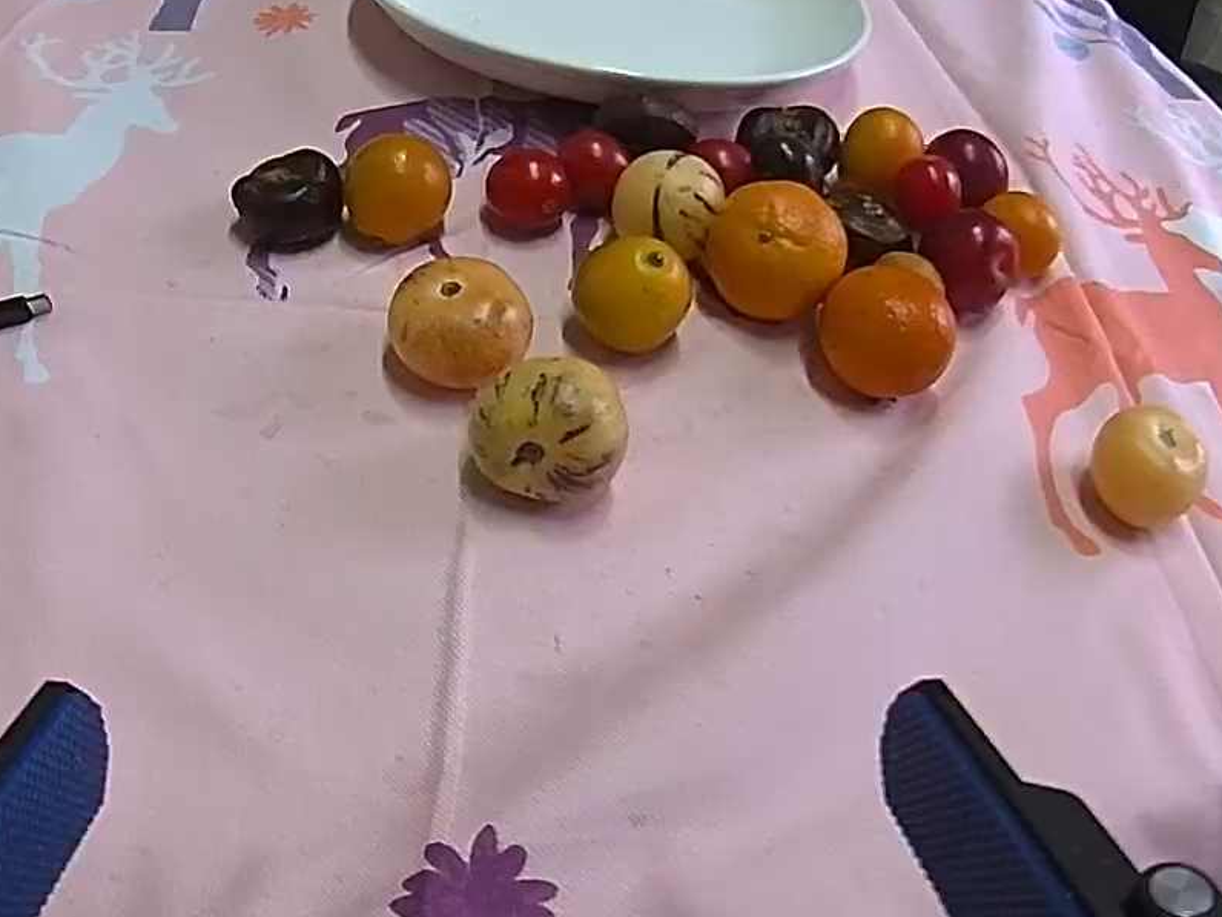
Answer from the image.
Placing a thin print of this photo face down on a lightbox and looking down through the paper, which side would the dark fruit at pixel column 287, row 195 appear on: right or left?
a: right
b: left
a: right
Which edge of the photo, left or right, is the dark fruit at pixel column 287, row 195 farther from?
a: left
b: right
b: right
